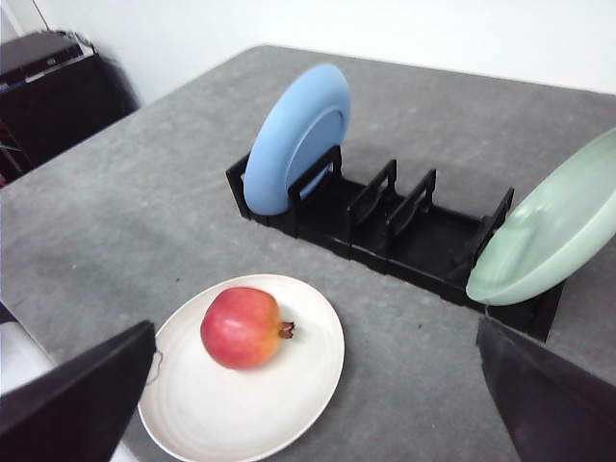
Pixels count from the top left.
With the blue plate located at (306, 122) as the goal, is the required motion of the white plate located at (206, 411) to the left or to the right in the image?
a) left b) right
Answer: b) right
Is the fruit located at (243, 327) too wide to go between the gripper's fingers at their full opening of 120 mm?
a) Yes b) No
Answer: b) No
Relative to the green plate located at (556, 249), where is the blue plate located at (306, 122) along the camera's left/right, up/down and forward/back axes?
a) left: 179 mm, then up: 129 mm, then forward: 158 mm b) left: 179 mm, then down: 129 mm, then forward: 158 mm c) right: 179 mm, then up: 129 mm, then forward: 158 mm d) right: 179 mm, then down: 129 mm, then forward: 158 mm
Answer: a) left: 179 mm, then up: 129 mm, then forward: 158 mm
To reach the fruit located at (243, 327), does the green plate located at (556, 249) need to go left or right, judging by the image?
a) right b) left
Answer: b) left
To place the green plate located at (556, 249) at the white plate located at (206, 411), would a person move it down or up in the picture?
a) down b) up
Answer: a) down
On the screen, which way vertically is the fruit located at (243, 327) from the blue plate located at (306, 122)? Up or down?
a) down b) up
Answer: a) down
